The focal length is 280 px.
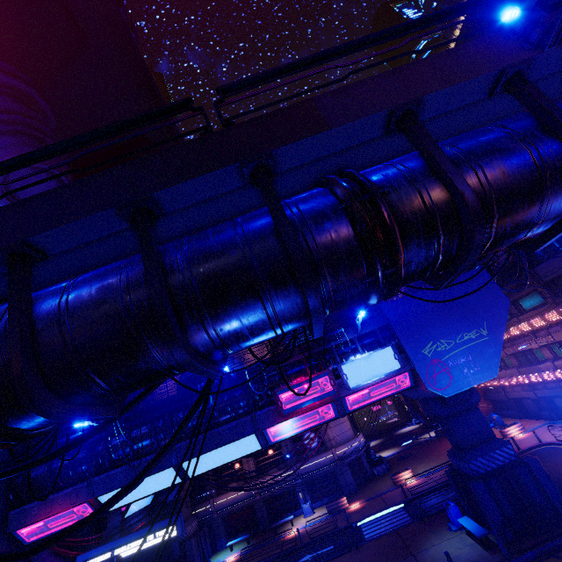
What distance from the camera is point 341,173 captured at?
3.84 meters

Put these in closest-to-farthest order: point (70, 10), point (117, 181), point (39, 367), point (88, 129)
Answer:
point (39, 367) < point (117, 181) < point (70, 10) < point (88, 129)

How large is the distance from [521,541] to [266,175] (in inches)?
875

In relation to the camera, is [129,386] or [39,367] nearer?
[39,367]

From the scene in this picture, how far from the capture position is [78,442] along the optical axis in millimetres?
4117

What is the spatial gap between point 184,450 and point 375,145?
18.4m

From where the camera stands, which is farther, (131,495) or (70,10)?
(70,10)

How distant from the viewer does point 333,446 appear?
33094 millimetres

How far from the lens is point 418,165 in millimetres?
3436

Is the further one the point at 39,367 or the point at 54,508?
the point at 54,508

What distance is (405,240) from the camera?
325cm

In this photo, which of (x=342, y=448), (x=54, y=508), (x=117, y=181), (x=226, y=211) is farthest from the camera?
(x=342, y=448)

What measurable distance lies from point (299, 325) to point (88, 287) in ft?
8.40

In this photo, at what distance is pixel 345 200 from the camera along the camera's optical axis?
326 centimetres

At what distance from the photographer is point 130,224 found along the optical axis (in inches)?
140

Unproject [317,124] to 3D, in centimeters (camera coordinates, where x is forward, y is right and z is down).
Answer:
(344, 45, -192)

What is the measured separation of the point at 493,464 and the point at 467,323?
8.29 m

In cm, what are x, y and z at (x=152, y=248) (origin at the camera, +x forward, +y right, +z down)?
(312, -143, -36)

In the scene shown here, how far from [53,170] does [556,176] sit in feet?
102

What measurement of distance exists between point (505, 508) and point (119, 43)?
69.8 metres

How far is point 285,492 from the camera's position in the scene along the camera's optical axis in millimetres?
32188

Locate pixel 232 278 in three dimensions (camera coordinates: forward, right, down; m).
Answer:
(3.13, -0.54, -0.02)

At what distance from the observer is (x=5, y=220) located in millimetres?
3359
